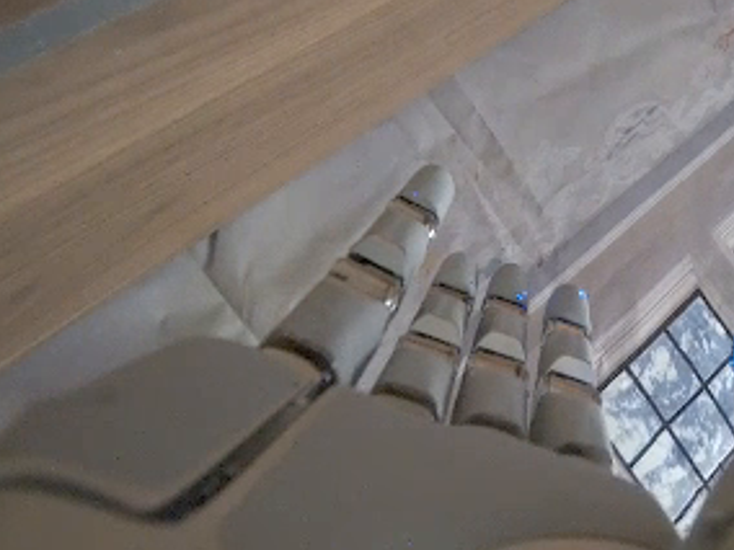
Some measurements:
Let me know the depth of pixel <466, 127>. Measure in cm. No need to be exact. Pixel <466, 127> lies at roughly 54 cm from the camera.
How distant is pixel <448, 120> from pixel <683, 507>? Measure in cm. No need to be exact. Taking depth into account, pixel <683, 507> and pixel <448, 120> are 40 cm apart.
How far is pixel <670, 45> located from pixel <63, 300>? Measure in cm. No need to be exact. The 3D distance between pixel <670, 45> and pixel <63, 300> comes to 58 cm.
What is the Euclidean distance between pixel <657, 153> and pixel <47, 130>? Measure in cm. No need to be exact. Pixel <47, 130> lies at a distance from pixel <657, 153> of about 49 cm.
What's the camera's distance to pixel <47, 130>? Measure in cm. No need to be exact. Relative to the camera, pixel <47, 130> sits at a depth of 30 cm.
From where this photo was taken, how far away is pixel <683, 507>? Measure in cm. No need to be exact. The camera sees pixel <683, 507> at a depth of 47 cm.
